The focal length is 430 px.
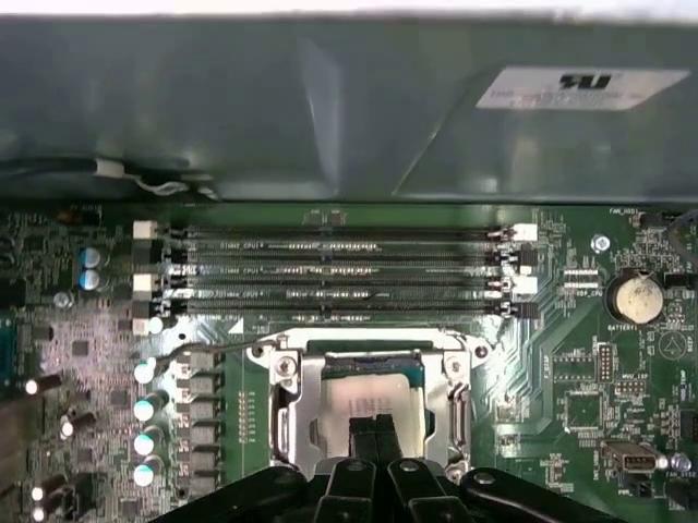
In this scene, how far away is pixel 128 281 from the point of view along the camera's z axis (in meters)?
0.181

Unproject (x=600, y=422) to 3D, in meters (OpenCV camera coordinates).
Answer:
(0.109, 0.067, 0.185)

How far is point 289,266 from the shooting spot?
0.594 ft

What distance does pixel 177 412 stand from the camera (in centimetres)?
18.0

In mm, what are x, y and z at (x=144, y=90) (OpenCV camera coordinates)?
(-40, -34, 84)

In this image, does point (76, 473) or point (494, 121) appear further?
point (76, 473)

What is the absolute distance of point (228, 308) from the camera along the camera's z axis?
0.593 ft

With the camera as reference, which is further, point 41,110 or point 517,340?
point 517,340

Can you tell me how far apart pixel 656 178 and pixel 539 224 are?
0.050m

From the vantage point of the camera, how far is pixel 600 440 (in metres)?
0.185

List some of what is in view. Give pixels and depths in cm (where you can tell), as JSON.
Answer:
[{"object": "coin battery", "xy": [634, 296], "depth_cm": 17.9}, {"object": "case wall", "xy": [328, 108], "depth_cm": 8.9}, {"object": "thin wire lever", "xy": [215, 348]}, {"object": "cpu cover", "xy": [456, 404], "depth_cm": 17.8}]

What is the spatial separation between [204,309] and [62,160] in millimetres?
76

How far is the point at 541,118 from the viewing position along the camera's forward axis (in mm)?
88

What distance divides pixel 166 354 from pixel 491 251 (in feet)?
0.468

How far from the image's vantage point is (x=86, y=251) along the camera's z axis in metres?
0.172

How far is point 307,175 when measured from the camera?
0.494ft

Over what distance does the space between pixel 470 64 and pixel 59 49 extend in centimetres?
6.6
